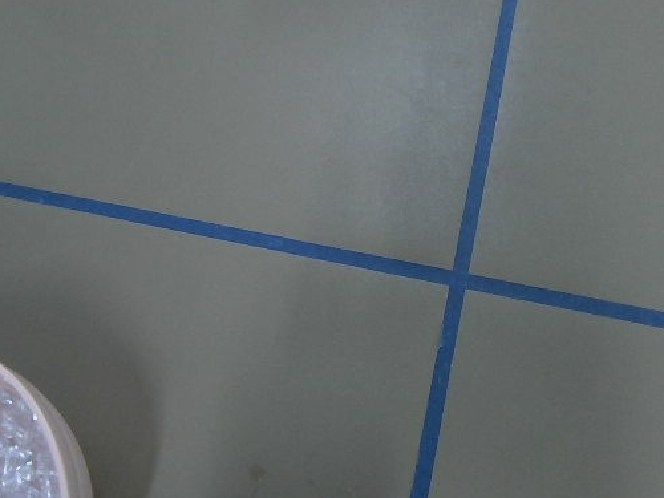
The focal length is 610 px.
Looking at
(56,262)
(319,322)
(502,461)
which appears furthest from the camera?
(56,262)

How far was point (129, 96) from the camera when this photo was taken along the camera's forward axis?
1.468 ft

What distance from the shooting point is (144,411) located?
0.377m

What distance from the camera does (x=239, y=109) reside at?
0.437 metres

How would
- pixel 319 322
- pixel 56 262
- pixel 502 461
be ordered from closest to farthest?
pixel 502 461, pixel 319 322, pixel 56 262

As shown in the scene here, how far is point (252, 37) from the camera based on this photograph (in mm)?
455

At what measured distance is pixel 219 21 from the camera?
46.1 centimetres

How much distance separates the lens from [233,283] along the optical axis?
39.9cm

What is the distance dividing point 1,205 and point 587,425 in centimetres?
40.9

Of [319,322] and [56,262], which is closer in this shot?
[319,322]

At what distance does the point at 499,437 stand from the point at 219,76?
1.015ft

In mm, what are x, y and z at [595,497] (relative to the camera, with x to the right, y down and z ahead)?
(149, 140, 346)

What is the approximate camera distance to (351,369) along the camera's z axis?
0.376m

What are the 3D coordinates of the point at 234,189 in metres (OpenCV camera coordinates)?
(-0.067, -0.041, 0.419)

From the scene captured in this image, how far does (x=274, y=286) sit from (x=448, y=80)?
18.9cm

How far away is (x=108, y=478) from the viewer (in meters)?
0.366

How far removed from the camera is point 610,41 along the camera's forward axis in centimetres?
43.4

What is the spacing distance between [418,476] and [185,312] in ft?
0.577

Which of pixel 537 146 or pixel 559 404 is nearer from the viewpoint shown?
pixel 559 404

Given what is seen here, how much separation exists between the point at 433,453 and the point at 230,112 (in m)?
0.266

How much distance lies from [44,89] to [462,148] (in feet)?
1.010

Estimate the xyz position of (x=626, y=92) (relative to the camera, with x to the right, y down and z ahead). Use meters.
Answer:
(0.200, -0.106, 0.421)

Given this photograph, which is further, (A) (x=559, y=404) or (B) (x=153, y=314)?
(B) (x=153, y=314)
